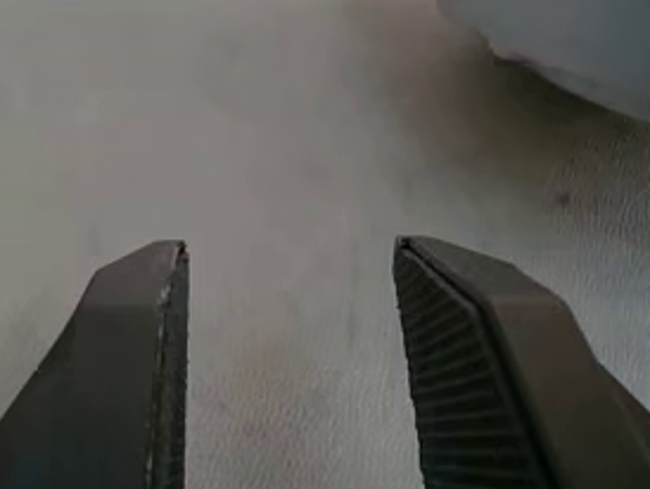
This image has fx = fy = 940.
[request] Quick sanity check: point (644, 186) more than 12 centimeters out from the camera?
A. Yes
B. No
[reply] A.
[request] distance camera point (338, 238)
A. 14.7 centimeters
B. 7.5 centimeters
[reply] A.
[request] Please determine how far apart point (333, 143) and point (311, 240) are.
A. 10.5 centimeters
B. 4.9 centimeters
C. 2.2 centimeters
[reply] C.
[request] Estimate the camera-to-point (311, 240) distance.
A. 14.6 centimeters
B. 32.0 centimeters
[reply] A.
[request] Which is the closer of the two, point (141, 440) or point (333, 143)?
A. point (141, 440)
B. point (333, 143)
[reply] A.
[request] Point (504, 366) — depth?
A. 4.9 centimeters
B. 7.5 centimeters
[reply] B.
